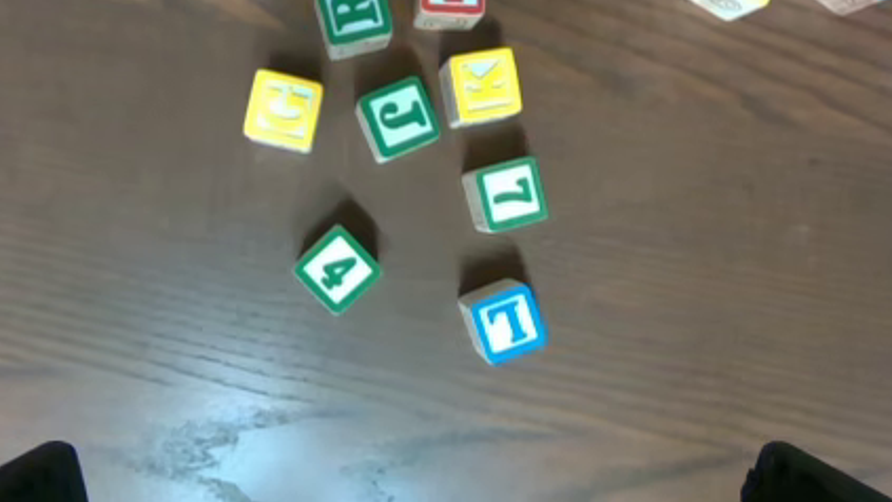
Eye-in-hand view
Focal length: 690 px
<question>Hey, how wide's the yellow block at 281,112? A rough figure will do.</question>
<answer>Around 3 cm.</answer>
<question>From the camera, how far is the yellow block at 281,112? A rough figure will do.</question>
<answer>Around 30 cm.</answer>
